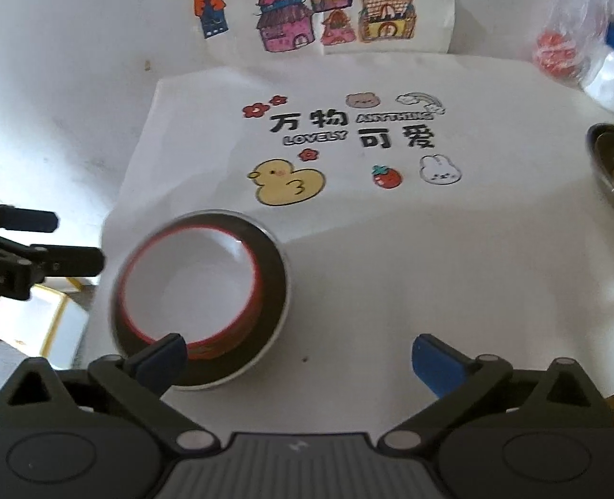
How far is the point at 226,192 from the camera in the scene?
0.330m

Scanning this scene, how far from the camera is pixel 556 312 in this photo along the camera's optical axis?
23.2 centimetres

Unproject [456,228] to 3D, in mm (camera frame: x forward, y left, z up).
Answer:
(285, -130, 18)

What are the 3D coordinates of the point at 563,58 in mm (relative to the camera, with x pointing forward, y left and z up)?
(364, -388, 288)

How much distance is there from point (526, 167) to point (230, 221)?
1.003 feet

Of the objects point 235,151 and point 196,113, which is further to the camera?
point 196,113

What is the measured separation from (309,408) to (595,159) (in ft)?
1.249

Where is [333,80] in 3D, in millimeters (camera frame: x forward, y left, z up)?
(419, -35, 219)

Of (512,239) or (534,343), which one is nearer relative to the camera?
(534,343)

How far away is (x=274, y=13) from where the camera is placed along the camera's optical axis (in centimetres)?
40.3

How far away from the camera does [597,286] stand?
23.6cm

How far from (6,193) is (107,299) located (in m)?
0.718

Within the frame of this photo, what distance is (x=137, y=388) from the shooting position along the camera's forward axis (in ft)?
0.231

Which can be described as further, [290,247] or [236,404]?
[290,247]

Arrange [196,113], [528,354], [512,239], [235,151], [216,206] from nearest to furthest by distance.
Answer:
1. [528,354]
2. [512,239]
3. [216,206]
4. [235,151]
5. [196,113]

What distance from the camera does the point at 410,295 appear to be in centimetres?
25.7

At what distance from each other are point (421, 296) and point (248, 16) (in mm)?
423

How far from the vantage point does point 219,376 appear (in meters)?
0.185

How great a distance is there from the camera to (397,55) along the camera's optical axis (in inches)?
17.61

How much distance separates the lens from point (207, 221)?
0.779 feet

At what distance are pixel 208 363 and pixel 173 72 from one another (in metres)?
0.465

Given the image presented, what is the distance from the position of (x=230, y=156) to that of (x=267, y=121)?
6.5 centimetres

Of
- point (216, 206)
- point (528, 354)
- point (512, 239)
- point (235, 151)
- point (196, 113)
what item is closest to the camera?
point (528, 354)
